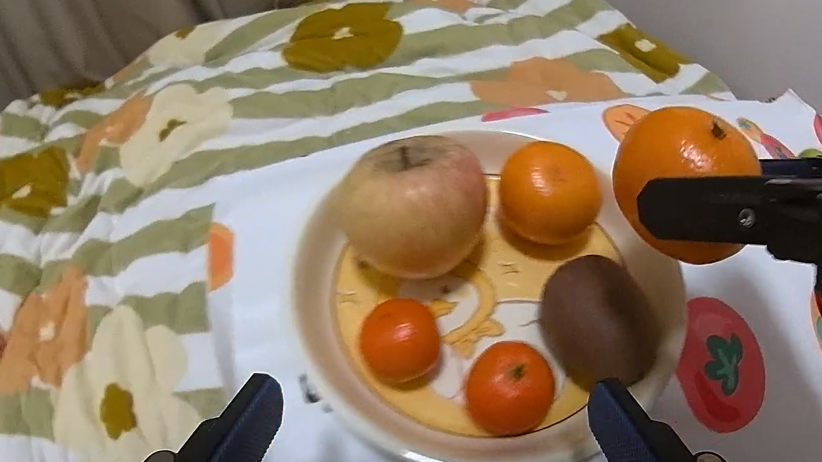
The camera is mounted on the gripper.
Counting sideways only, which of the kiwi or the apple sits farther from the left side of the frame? the kiwi
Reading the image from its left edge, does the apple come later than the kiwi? no
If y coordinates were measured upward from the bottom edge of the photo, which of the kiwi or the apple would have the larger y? the apple
